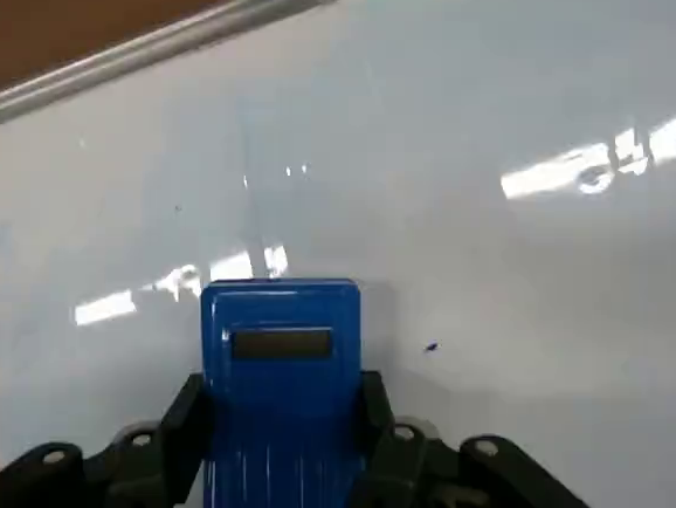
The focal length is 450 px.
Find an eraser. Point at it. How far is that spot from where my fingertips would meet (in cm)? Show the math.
Where the fingertips would meet: at (287, 387), depth ≈ 15.6 cm
Eraser: at (278, 350), depth ≈ 13.3 cm
Forward = object depth - fingertip depth = 13.3 - 15.6 = -2.3 cm
Right of the fingertips ≈ -0.1 cm
Down from the fingertips ≈ -1.9 cm
Distance = sqrt(forward^2 + right^2 + down^2) = sqrt((-2.3)^2 + (-0.1)^2 + (-1.9)^2) = 3.0 cm
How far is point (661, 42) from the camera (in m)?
0.157
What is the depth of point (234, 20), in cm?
19.8
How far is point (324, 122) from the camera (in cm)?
18.4
